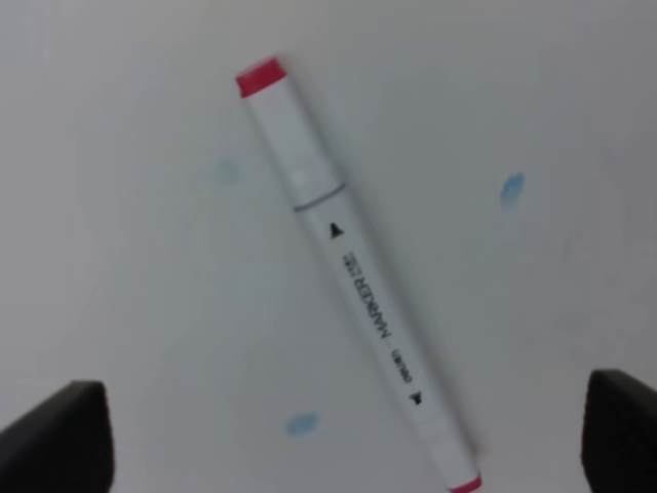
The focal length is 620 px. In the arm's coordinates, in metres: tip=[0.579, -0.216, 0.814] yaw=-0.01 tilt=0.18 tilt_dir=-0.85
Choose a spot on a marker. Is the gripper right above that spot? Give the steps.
Marker: pixel (353, 272)
Where the gripper would land: (312, 225)
Offset right in the picture ~ 0.013 m
Offset up in the picture ~ -0.017 m
Picture right, in the arm's axes = (cos(yaw), sin(yaw)) = (cos(-0.01), sin(-0.01)) = (1.000, -0.010)
Picture up, in the arm's axes = (-sin(yaw), cos(yaw)) = (0.010, 1.000)
Move = offset right * picture right + offset up * picture up = 0.013 * (1.000, -0.010) + (-0.017) * (0.010, 1.000) = (0.013, -0.017) m
Goal = tip + move = (0.579, -0.216) + (0.013, -0.017) = (0.592, -0.233) m
Length of the move = sqrt(0.013**2 + (-0.017)**2) = 0.021 m
Lined up (within 0.02 m)? 0.021 >= 0.02, so no
